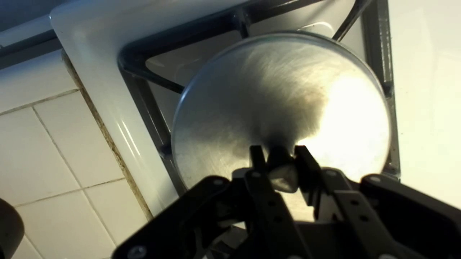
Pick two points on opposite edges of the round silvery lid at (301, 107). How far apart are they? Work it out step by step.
Actual span ≈ 14.4 cm
Endpoints: (176, 112), (385, 104)
Apparent span = √((385 - 176)² + (112 - 104)²) = 209 px
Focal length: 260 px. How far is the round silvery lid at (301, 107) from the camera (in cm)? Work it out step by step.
Depth = focal length × actual span / apparent span = 260 × 14.4 / 209 = 17.9 cm
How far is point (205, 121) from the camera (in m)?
0.19
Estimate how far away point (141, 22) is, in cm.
25.5
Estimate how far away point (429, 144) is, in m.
0.29
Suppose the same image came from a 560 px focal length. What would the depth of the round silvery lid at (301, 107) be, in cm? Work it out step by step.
Depth = focal length × actual span / apparent span = 560 × 14.4 / 209 = 38.6 cm
